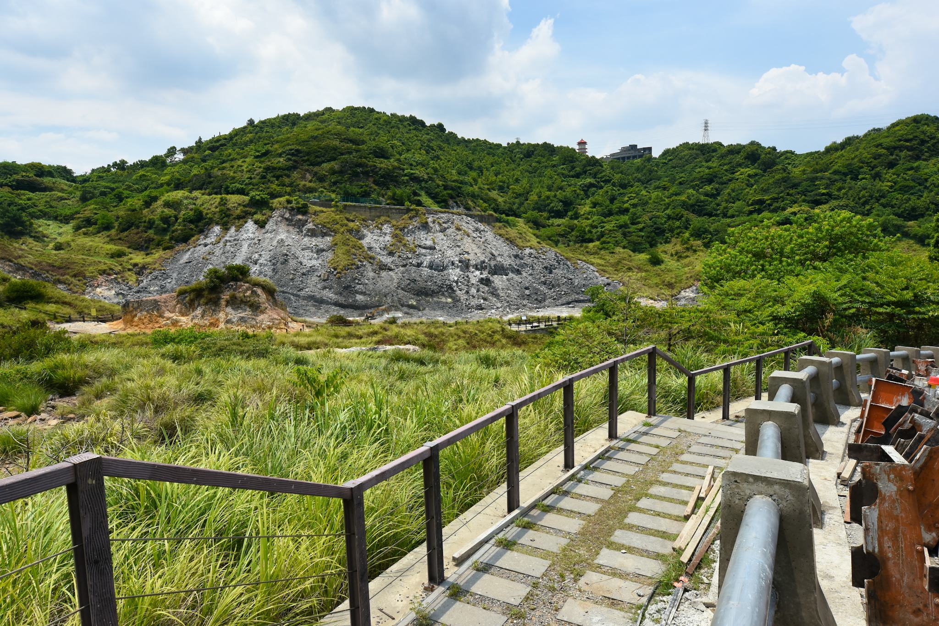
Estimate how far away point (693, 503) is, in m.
4.277
